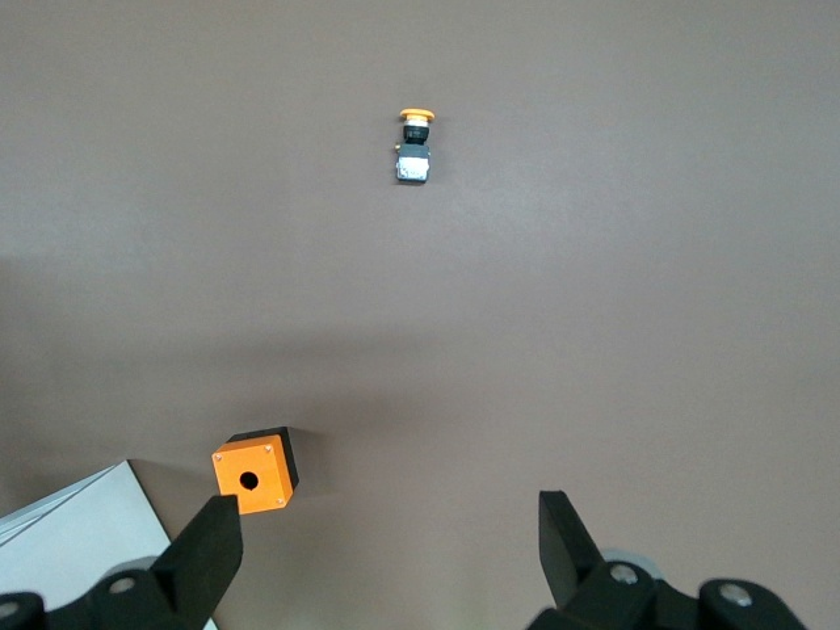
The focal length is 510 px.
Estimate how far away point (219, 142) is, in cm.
59.6
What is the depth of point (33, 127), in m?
0.596
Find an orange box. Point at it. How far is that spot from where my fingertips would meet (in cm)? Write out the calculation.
Where the fingertips would meet: at (389, 502), depth ≈ 16.4 cm
Orange box: at (255, 462), depth ≈ 57.9 cm
Forward = object depth - fingertip depth = 57.9 - 16.4 = 41.5 cm
Right of the fingertips ≈ -18.1 cm
Down from the fingertips ≈ 10.7 cm
Distance = √(forward² + right² + down²) = √(41.5² + (-18.1)² + 10.7²) = 46.5 cm
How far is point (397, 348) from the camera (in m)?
0.625
